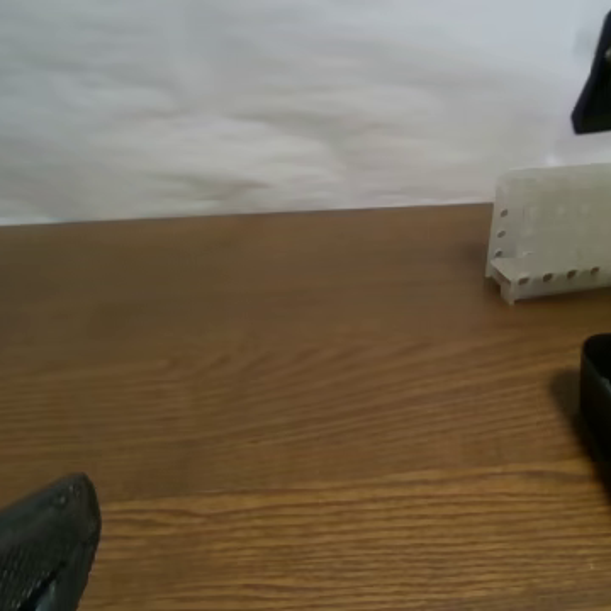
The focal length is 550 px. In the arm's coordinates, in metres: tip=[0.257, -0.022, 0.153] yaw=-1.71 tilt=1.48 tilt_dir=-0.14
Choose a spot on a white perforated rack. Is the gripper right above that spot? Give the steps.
White perforated rack: at (598, 226)
Spot straight below the gripper: below the picture
Offset right in the picture ≈ 0.178 m
Offset up in the picture ≈ 0.351 m
Picture right, in the arm's axes = (cos(yaw), sin(yaw)) = (cos(-1.71), sin(-1.71)) = (-0.139, -0.990)
Picture up, in the arm's axes = (-sin(yaw), cos(yaw)) = (0.990, -0.139)
Move = offset right * picture right + offset up * picture up = 0.178 * (-0.139, -0.990) + 0.351 * (0.990, -0.139) = (0.323, -0.225) m
New position = tip + move = (0.257, -0.022) + (0.323, -0.225) = (0.580, -0.247) m
Distance to move = sqrt(0.323^2 + (-0.225)^2) = 0.394 m
Lined up (within 0.02 m)? 0.394 >= 0.02, so no
